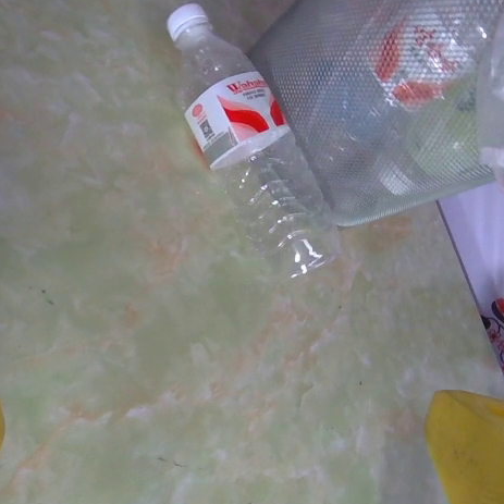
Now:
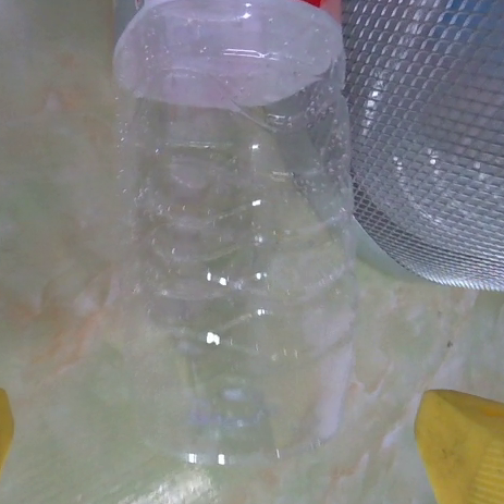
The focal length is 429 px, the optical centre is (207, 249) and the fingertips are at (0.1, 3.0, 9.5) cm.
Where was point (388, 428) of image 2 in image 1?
[312, 342]
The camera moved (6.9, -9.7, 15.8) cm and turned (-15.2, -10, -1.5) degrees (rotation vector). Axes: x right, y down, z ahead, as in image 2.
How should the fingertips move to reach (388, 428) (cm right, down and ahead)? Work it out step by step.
Same point in image 1: (312, 342)
Lens distortion: small
Corrected for the turn = (312, 342) rotated by (15.2, 10, 1.5) degrees = (392, 232)
Shift in y = 232 - 428 = -196 px
Pixels from centre = 232 - 249 = -17 px
Depth = (focal length · move down - pixels from centre · move ahead) / shift = (429 · (-9.7) - (-17) · 15.8) / (-196) = (-4161.3 - (-268.6)) / (-196) = -3892.7 / (-196) = 19.9 cm
Right of the camera = (x - centre x) · depth / focal length = (388 - 207) · 19.9 / 429 = 8.4 cm
Down from the camera = (y - centre y) · depth / focal length = (428 - 249) · 19.9 / 429 = 8.3 cm
Offset = (right, down, depth) - fingertips = (8.4, 8.3, 19.9) - (0.1, 3.0, 9.5) = (8.3, 5.3, 10.4) cm
Between the fingers? no
